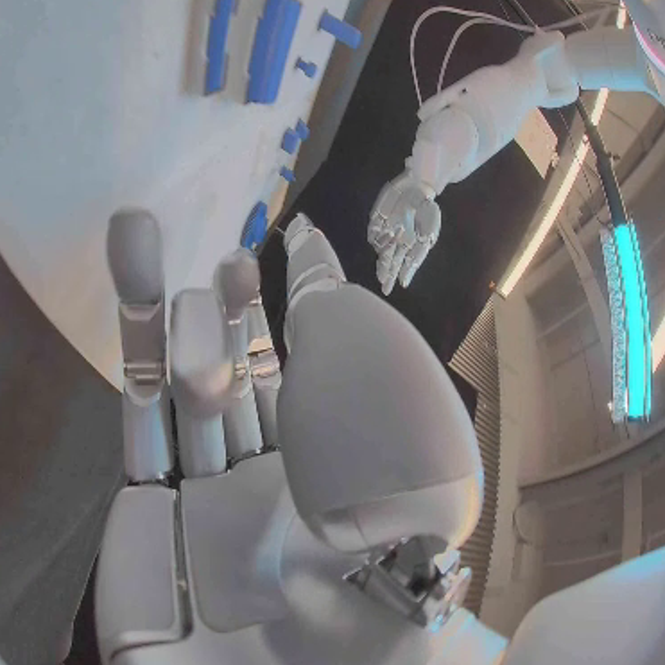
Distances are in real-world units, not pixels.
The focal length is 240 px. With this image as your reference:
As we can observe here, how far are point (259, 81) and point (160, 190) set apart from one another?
8.0 cm

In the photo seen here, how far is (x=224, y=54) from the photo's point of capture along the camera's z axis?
8.1 cm

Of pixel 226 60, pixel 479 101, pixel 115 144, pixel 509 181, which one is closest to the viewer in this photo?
pixel 115 144

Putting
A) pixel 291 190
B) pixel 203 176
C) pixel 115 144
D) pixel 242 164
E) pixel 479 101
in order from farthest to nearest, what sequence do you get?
pixel 291 190 → pixel 479 101 → pixel 242 164 → pixel 203 176 → pixel 115 144

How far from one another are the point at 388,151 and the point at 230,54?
81.6 cm

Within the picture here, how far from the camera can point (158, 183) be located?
0.339 feet

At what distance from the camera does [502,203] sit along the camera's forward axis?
92.3 cm

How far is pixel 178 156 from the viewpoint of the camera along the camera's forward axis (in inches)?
4.24

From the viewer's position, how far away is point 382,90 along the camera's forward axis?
1.941ft

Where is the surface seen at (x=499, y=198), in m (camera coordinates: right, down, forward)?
(0.788, -0.473, 0.913)

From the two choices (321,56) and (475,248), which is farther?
(475,248)

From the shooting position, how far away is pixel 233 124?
0.478ft

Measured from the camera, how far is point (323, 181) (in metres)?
0.87

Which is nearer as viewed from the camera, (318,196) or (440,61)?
(440,61)

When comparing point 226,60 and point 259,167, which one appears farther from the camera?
point 259,167

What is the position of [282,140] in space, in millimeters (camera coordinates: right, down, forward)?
(-59, -190, 257)

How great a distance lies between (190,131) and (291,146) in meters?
0.17

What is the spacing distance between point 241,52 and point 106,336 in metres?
0.16

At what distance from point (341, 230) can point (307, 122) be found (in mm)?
677

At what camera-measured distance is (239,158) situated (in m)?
0.18

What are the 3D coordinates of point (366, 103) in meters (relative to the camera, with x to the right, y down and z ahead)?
(0.125, -0.585, 0.638)

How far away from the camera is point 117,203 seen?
0.08 m

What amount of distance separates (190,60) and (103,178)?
6.4 centimetres
